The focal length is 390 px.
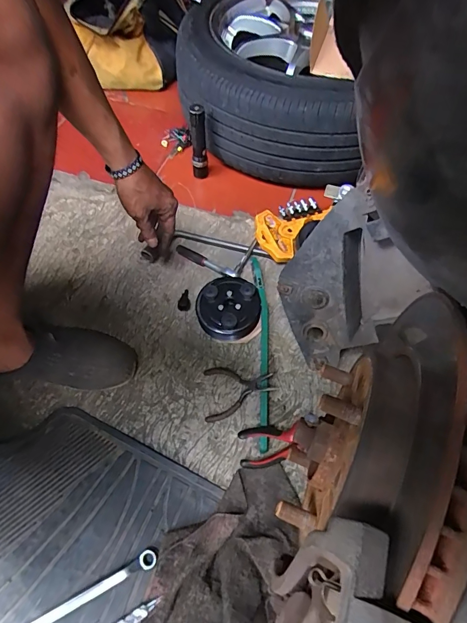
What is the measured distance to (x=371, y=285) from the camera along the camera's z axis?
1.738 feet

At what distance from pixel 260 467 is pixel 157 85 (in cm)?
103.7

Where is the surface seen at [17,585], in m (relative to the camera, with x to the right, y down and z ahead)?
(-0.285, 0.362, 0.511)

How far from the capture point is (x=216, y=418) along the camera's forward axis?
0.610m

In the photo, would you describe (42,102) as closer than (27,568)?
Yes

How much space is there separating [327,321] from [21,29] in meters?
0.490

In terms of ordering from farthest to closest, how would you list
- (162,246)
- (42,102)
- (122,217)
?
(122,217), (162,246), (42,102)

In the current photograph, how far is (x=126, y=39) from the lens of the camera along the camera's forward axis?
40.14 inches

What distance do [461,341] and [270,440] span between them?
430 millimetres

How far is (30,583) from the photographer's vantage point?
513 millimetres

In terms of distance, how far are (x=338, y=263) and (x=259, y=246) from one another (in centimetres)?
25.8

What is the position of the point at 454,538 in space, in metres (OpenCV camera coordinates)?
(0.090, 0.093, 0.158)

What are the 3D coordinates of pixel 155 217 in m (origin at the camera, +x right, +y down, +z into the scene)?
(-0.120, -0.144, 0.597)

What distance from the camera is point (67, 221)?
0.810m

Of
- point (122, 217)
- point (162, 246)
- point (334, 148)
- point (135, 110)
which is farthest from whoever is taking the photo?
point (135, 110)

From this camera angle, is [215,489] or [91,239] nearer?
[215,489]

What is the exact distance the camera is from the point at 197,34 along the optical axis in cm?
79.9

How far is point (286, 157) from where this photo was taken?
775 millimetres

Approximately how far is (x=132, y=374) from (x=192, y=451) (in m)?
0.158

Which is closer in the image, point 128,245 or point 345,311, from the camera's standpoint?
point 345,311

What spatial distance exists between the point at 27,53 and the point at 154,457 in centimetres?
51.9

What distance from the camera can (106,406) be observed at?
62.7cm

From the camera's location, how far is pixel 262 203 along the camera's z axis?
0.909 m
